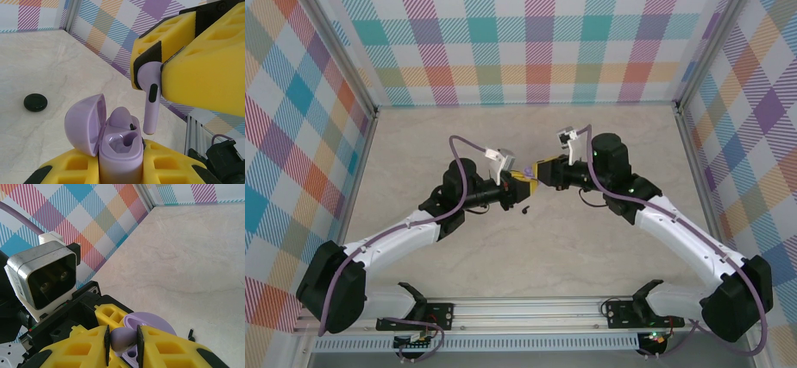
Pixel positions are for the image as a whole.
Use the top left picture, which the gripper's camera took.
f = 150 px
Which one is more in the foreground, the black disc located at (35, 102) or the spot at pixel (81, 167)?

spot at pixel (81, 167)

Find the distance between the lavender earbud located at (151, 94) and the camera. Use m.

0.066

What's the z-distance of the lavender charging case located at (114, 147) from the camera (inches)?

2.9

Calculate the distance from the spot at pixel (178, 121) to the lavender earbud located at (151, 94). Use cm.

60.1

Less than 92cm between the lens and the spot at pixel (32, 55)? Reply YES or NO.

YES

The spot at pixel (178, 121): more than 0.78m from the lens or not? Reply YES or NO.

NO

